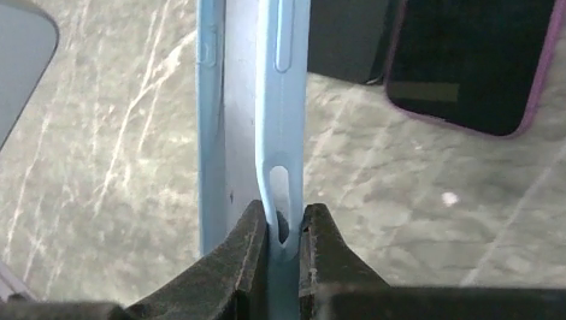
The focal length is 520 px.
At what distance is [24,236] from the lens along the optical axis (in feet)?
1.86

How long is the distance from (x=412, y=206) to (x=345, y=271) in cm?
16.3

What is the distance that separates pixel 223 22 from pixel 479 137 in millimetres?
122

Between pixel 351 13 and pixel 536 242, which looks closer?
pixel 536 242

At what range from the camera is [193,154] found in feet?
1.20

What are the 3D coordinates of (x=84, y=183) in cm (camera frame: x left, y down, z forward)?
(17.6, 2.1, 47.6)

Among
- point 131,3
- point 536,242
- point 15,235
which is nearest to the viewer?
point 536,242

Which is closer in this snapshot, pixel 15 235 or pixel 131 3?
pixel 131 3

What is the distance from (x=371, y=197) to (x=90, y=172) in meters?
0.29

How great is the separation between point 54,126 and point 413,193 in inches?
15.61

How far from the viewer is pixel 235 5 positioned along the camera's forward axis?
16.8cm

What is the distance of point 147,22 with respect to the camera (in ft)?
1.33

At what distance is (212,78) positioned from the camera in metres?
0.18

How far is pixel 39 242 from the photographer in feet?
1.78

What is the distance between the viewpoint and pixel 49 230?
0.53 m

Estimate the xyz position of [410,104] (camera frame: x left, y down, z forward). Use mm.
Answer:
(-59, -26, 239)

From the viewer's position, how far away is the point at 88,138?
1.547 ft

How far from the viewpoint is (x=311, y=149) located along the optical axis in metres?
0.29

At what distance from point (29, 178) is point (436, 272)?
46.8cm

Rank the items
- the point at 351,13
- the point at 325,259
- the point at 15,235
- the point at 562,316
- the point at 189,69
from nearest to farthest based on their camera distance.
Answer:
the point at 562,316 → the point at 325,259 → the point at 351,13 → the point at 189,69 → the point at 15,235

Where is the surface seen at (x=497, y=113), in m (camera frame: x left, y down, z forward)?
(-0.089, -0.019, 0.211)

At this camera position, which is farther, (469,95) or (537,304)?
(469,95)

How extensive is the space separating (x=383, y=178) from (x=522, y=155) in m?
0.07
